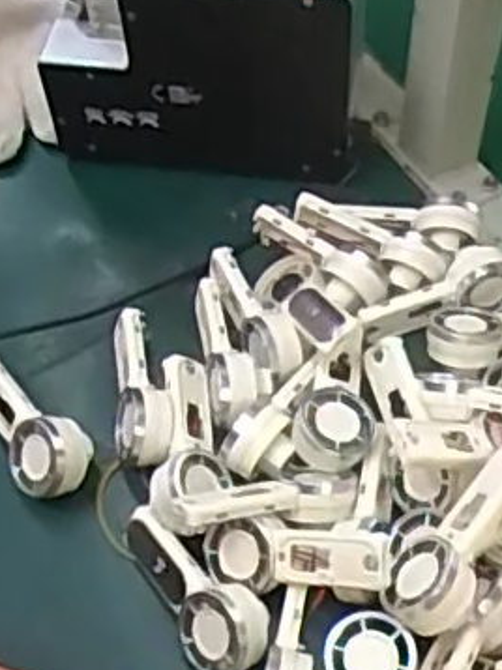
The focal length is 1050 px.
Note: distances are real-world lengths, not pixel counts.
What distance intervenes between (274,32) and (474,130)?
0.155m

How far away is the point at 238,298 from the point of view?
0.582m

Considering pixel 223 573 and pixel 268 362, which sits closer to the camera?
pixel 223 573

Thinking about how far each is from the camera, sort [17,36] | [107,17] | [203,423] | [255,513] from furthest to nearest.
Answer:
1. [17,36]
2. [107,17]
3. [203,423]
4. [255,513]

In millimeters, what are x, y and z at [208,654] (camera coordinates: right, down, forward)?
(-19, 145, 480)

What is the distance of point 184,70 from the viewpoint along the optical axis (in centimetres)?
59.7

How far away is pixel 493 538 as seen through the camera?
47.4 cm

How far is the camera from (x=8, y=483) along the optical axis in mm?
591

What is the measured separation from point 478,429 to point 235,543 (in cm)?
13.4

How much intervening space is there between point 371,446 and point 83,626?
0.191m

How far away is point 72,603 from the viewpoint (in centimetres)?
58.1

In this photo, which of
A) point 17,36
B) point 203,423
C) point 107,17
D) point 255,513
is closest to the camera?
point 255,513

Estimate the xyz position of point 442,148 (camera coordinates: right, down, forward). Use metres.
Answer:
(0.121, -0.118, 0.653)

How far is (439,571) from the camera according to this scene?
458mm

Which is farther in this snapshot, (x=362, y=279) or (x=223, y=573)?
(x=362, y=279)

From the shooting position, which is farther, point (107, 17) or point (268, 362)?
point (107, 17)

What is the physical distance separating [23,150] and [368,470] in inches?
12.44

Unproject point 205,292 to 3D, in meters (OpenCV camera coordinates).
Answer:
(-0.026, -0.024, 0.592)

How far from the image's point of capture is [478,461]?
0.497 meters

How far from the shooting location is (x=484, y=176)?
661 mm

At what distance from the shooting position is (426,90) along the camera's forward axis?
62.5cm

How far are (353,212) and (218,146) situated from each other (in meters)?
0.094

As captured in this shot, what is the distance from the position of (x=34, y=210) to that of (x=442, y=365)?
286 mm
